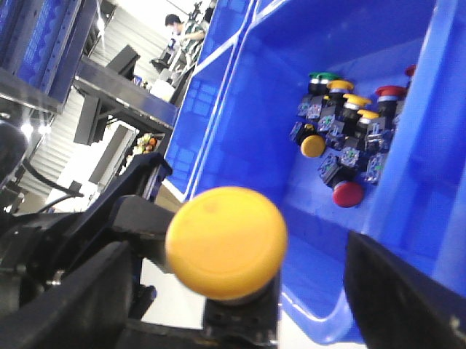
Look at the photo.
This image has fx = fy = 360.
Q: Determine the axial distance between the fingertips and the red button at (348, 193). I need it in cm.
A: 30.6 centimeters.
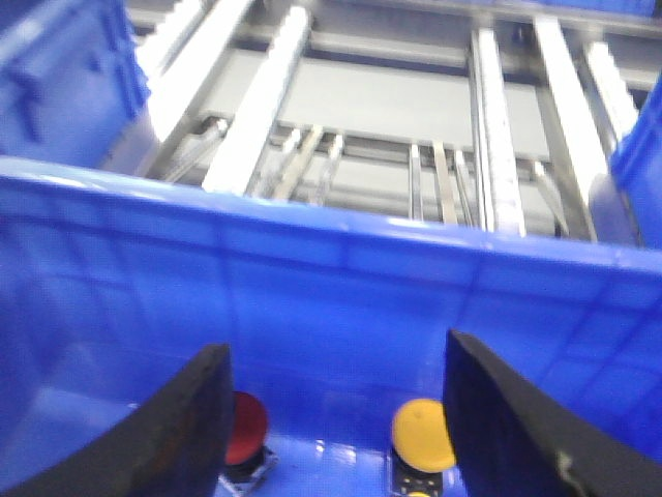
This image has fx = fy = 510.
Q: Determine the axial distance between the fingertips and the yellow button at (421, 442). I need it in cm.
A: 11.1 centimeters.
